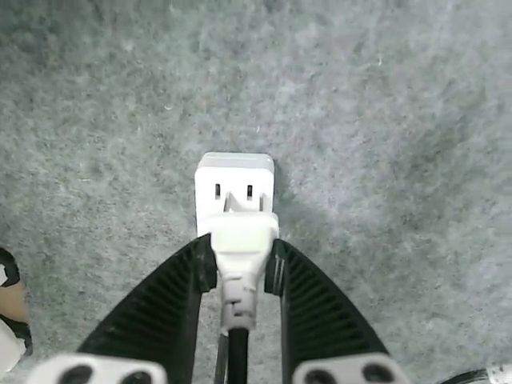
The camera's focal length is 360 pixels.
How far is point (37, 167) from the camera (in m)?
0.159
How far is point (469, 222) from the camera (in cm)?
15.7
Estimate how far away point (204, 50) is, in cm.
13.2
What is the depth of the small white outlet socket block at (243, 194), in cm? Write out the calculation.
Real size ≈ 2.9 cm
Opposite edges: (195, 194), (273, 194)
Size in pixels = 273 - 195 = 78 px
Distance from the camera = focal length × real size / size in pixels = 360 × 2.9 / 78 = 13.4 cm
